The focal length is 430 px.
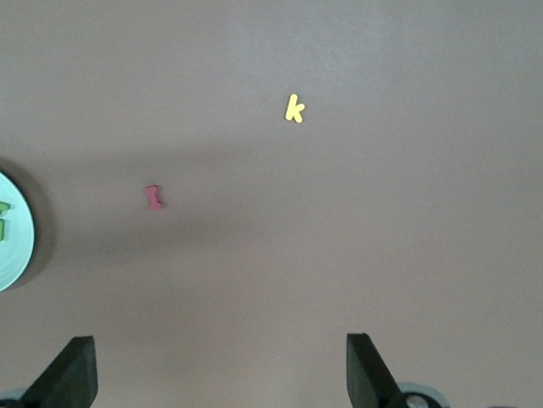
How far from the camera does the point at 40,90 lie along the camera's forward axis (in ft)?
1.738

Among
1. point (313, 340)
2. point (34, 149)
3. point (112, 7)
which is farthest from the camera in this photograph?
point (313, 340)

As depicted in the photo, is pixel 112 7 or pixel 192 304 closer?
pixel 112 7

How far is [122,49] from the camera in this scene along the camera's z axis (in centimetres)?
52.4

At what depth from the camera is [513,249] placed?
0.620 m

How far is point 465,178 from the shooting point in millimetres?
590

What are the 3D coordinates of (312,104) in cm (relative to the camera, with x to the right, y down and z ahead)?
(5.3, -13.0, 55.5)

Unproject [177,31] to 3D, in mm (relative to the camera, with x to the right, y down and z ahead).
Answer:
(-118, -218, 523)

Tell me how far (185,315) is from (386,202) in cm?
32.6

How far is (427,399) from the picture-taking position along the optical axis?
0.108 meters

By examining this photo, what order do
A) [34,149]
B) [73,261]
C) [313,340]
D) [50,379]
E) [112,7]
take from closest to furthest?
[50,379]
[112,7]
[34,149]
[73,261]
[313,340]

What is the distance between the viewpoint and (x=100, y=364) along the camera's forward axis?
628 millimetres

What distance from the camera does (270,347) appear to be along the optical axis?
63.6cm

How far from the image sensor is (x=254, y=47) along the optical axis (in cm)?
53.3

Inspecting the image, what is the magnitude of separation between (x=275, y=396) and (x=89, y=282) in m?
0.325

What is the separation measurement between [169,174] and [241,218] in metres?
0.115

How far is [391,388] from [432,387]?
2.070 ft

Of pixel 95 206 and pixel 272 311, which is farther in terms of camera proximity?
pixel 272 311

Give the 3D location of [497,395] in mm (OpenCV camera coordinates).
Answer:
(345, 292, 677)

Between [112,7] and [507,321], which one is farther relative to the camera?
[507,321]

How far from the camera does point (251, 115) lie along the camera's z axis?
55.4 centimetres

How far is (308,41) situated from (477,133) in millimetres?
257

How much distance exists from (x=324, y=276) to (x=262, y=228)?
0.112 meters
